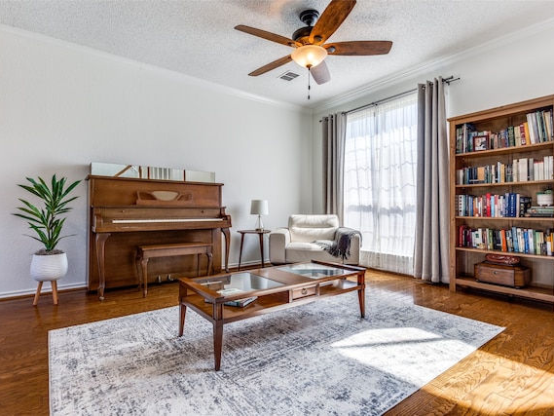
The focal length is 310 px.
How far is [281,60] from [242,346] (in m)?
2.48

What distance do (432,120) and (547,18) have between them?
4.30ft

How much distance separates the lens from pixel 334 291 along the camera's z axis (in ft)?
7.74

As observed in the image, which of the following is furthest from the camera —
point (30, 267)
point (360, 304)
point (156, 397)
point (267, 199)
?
point (267, 199)

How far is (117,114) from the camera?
3783mm

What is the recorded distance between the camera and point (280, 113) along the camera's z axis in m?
5.37

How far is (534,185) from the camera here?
3.06 m

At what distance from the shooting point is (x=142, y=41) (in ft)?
11.0

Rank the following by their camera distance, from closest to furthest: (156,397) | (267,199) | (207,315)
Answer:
(156,397) < (207,315) < (267,199)

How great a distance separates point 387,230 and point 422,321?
2.09 meters

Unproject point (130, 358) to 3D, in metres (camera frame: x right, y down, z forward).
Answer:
(-0.89, 0.92, 1.88)

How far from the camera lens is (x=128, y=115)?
386 centimetres

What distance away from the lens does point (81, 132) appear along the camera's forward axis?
3.54m

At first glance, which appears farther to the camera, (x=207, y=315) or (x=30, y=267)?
(x=30, y=267)

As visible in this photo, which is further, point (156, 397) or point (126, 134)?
point (126, 134)

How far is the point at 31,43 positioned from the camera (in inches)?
128

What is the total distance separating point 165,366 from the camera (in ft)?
5.83

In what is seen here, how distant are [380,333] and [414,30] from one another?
2944 mm

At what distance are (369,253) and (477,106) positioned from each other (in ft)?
7.76

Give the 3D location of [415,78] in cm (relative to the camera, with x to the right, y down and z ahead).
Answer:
(186, -174, 412)

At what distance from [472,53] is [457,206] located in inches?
70.7

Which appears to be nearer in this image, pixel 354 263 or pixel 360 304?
pixel 360 304

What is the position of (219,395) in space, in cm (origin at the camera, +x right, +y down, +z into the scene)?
(-28, 91, 150)
